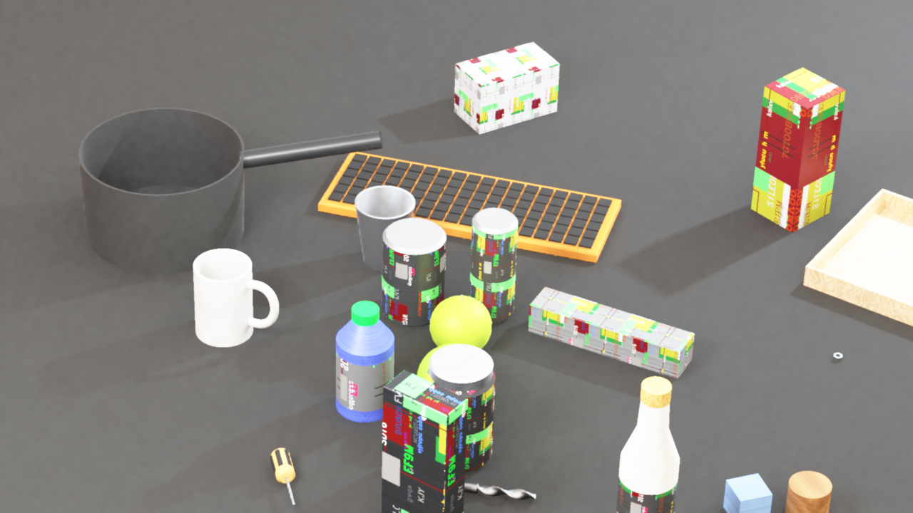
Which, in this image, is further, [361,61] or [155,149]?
[361,61]

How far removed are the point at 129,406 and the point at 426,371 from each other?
0.337 m

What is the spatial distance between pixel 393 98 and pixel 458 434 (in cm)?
91.2

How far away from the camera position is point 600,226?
3.194 metres

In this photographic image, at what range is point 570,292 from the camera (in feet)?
10.188

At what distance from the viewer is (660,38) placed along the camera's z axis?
3.619 m

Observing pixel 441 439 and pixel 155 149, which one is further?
pixel 155 149

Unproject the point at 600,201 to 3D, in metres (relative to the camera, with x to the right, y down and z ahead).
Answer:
(0.181, -0.069, 3.241)

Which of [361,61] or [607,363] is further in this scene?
[361,61]

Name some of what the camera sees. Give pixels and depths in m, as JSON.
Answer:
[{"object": "mug", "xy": [227, 298], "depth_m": 2.958}, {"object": "bottle", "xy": [650, 456], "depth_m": 2.600}]

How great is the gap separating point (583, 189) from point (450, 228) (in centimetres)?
20.5

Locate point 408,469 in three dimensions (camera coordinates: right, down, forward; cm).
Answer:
(-5.0, 22.1, 268.4)

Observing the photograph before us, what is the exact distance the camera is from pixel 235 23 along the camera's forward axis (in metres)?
3.621

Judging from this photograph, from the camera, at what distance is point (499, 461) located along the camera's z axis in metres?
2.837

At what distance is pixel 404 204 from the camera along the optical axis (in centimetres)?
313.1

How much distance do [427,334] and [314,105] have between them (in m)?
0.534

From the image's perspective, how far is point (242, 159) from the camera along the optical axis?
3.119 metres

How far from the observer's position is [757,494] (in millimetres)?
2744
